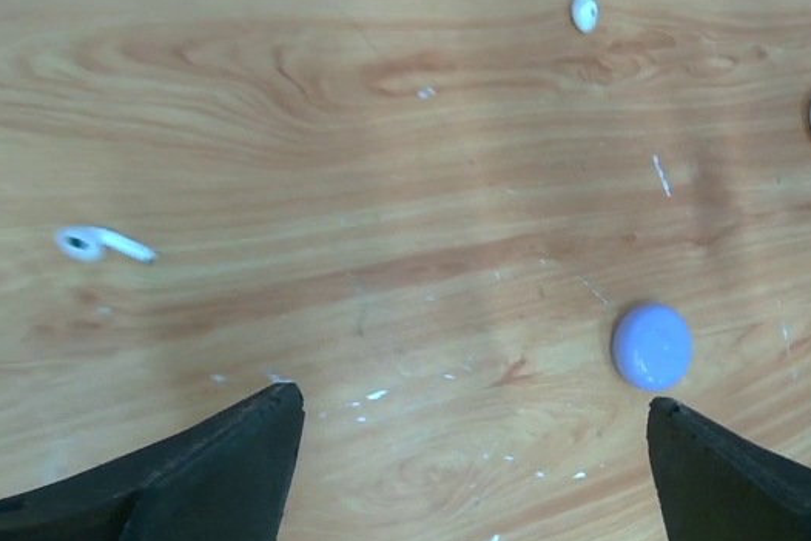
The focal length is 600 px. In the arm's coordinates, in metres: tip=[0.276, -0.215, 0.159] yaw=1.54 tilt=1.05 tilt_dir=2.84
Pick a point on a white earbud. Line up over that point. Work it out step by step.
White earbud: at (82, 241)
Going straight down, the gripper lands at: (343, 401)
Error right in the image ≈ -0.107 m
Error up in the image ≈ 0.060 m
Image right, in the arm's axes = (cos(yaw), sin(yaw)) = (cos(1.54), sin(1.54)) = (0.031, 1.000)
Image up, in the arm's axes = (-sin(yaw), cos(yaw)) = (-1.000, 0.031)
Move = error right · image right + error up · image up = -0.107 · (0.031, 1.000) + 0.060 · (-1.000, 0.031) = (-0.063, -0.105) m
New position = tip + move = (0.276, -0.215) + (-0.063, -0.105) = (0.213, -0.320) m
Length of the move = √((-0.063)² + (-0.105)²) = 0.122 m
Already lined up (within 0.02 m)? 0.122 ≥ 0.02, so no
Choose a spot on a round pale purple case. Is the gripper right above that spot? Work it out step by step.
Round pale purple case: at (654, 341)
Going straight down, the gripper lands at: (343, 401)
Error right in the image ≈ 0.167 m
Error up in the image ≈ 0.037 m
Image right, in the arm's axes = (cos(yaw), sin(yaw)) = (cos(1.54), sin(1.54)) = (0.031, 1.000)
Image up, in the arm's axes = (-sin(yaw), cos(yaw)) = (-1.000, 0.031)
Move = error right · image right + error up · image up = 0.167 · (0.031, 1.000) + 0.037 · (-1.000, 0.031) = (-0.032, 0.168) m
New position = tip + move = (0.276, -0.215) + (-0.032, 0.168) = (0.244, -0.047) m
Length of the move = √((-0.032)² + 0.168²) = 0.171 m
Lined up (within 0.02 m)? 0.171 ≥ 0.02, so no
